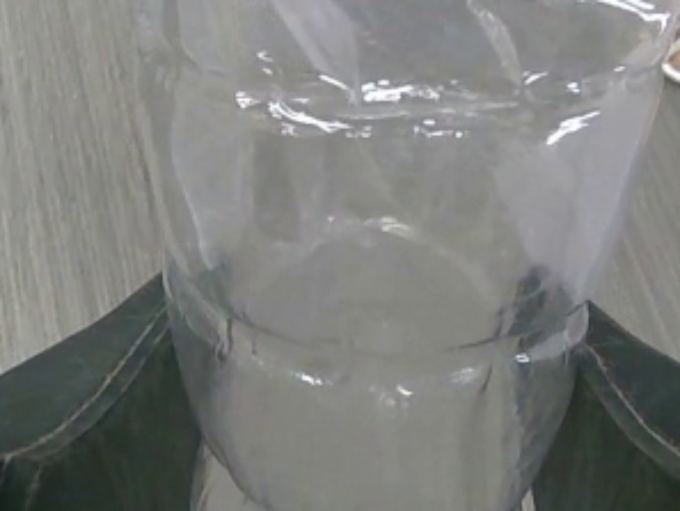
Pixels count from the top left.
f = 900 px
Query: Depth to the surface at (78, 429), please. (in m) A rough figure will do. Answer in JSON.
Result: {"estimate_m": 0.08}
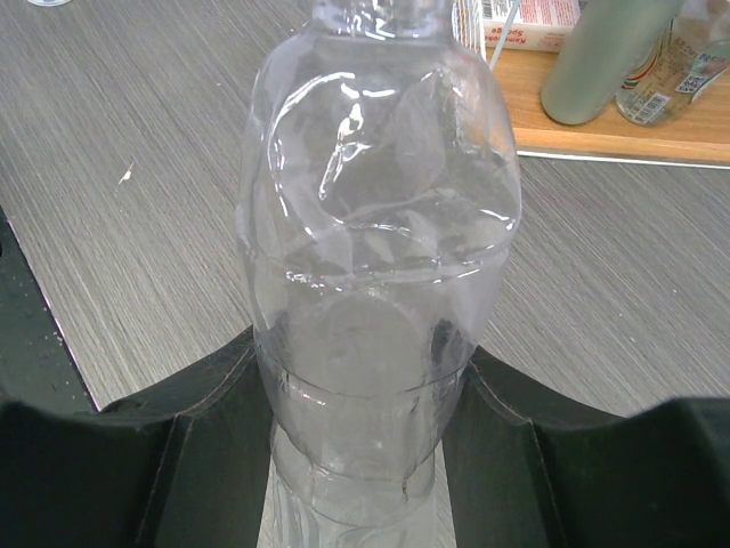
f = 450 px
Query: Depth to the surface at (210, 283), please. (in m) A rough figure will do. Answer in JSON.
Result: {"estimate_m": 0.36}
